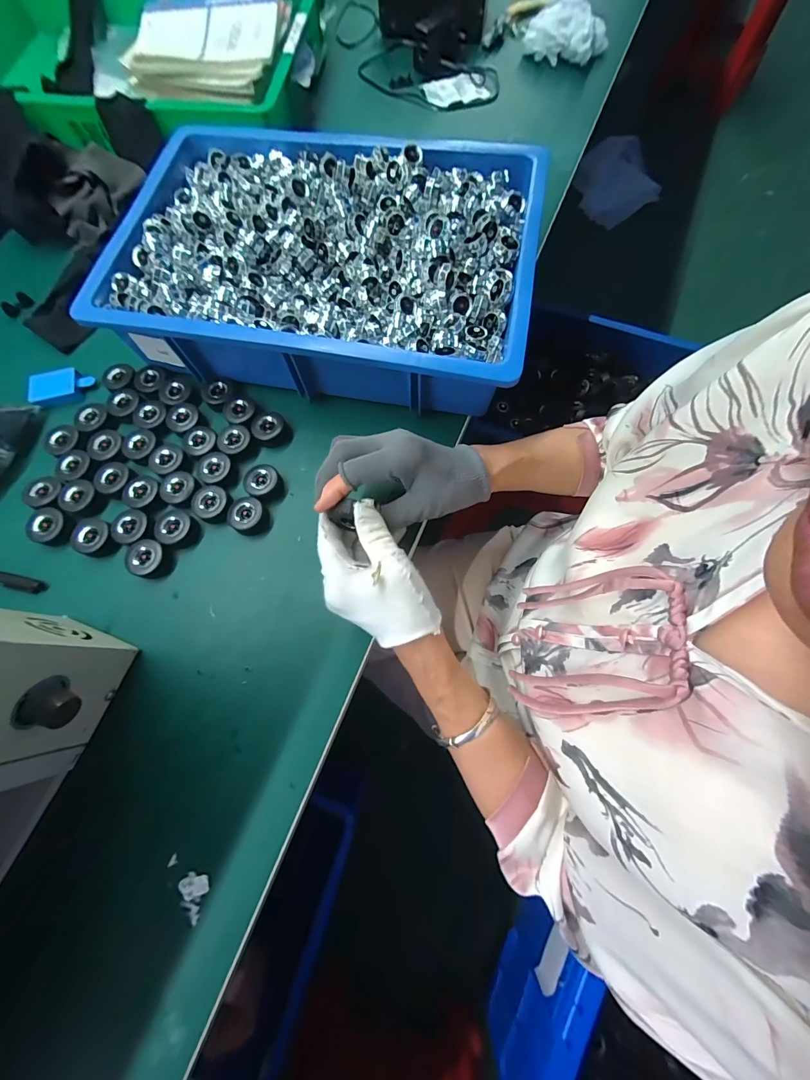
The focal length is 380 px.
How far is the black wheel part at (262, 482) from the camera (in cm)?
41.0
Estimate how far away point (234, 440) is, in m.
0.42
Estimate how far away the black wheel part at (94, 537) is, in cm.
38.9
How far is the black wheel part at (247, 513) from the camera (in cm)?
39.9
